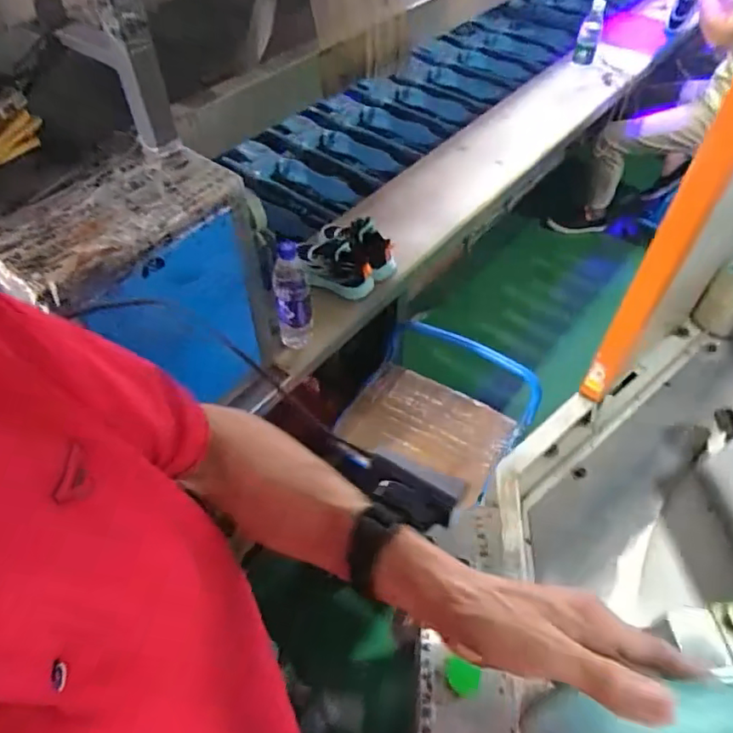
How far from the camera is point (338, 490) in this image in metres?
0.395

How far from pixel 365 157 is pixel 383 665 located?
1396 mm

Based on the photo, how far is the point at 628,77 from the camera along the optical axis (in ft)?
5.901

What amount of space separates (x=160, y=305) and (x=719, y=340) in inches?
38.79

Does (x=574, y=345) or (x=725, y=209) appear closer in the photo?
(x=725, y=209)

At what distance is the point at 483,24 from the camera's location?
86.38 inches

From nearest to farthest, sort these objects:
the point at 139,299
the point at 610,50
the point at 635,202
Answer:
the point at 139,299 → the point at 610,50 → the point at 635,202

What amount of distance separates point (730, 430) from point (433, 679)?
1.881ft

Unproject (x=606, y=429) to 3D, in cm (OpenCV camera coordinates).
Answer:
(40.2, 10.5, 95.2)

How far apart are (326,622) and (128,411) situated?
1354 mm

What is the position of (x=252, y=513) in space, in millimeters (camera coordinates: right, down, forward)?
(-82, 105, 408)

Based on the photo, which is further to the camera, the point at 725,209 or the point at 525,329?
the point at 525,329

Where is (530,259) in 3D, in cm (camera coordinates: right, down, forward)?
(65.1, -42.5, 226.5)

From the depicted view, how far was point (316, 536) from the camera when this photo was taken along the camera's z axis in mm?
390

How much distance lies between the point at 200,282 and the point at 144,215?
0.136 meters

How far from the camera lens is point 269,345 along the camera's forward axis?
3.520 feet

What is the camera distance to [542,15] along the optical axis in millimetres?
2370

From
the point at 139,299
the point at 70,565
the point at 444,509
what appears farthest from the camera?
the point at 139,299

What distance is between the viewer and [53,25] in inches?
31.81

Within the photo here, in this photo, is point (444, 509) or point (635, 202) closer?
point (444, 509)

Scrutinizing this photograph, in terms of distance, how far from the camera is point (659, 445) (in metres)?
0.946

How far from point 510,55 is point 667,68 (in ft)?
2.045

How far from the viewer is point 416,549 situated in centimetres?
35.0
